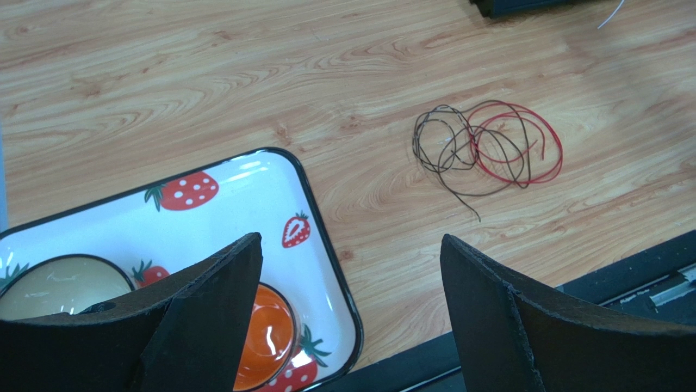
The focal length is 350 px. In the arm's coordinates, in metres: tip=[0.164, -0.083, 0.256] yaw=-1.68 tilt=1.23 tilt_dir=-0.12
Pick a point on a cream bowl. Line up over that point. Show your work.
Cream bowl: pixel (57, 286)
Spot straight below the gripper: (344, 295)
Gap right in the picture ≈ -0.261 m
Gap up in the picture ≈ 0.000 m
Picture right, in the arm's axes = (cos(yaw), sin(yaw)) = (cos(-1.68), sin(-1.68)) = (-0.109, -0.994)
Picture up, in the arm's axes = (-sin(yaw), cos(yaw)) = (0.994, -0.109)
Move = gap right · picture right + gap up · picture up = -0.261 · (-0.109, -0.994) + 0.000 · (0.994, -0.109) = (0.028, 0.259) m
Goal = tip + move = (0.164, -0.083) + (0.028, 0.259) = (0.192, 0.176) m
Distance to move = √(0.028² + 0.259²) = 0.261 m
Already lined up (within 0.02 m)? 0.261 ≥ 0.02, so no
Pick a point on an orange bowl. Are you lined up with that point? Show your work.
Orange bowl: pixel (266, 343)
Spot straight below the gripper: (344, 295)
Gap right in the picture ≈ -0.064 m
Gap up in the picture ≈ -0.045 m
Picture right, in the arm's axes = (cos(yaw), sin(yaw)) = (cos(-1.68), sin(-1.68)) = (-0.109, -0.994)
Picture up, in the arm's axes = (-sin(yaw), cos(yaw)) = (0.994, -0.109)
Move = gap right · picture right + gap up · picture up = -0.064 · (-0.109, -0.994) + (-0.045) · (0.994, -0.109) = (-0.038, 0.069) m
Goal = tip + move = (0.164, -0.083) + (-0.038, 0.069) = (0.126, -0.014) m
Distance to move = √((-0.038)² + 0.069²) = 0.079 m
Lined up (within 0.02 m)? 0.079 ≥ 0.02, so no
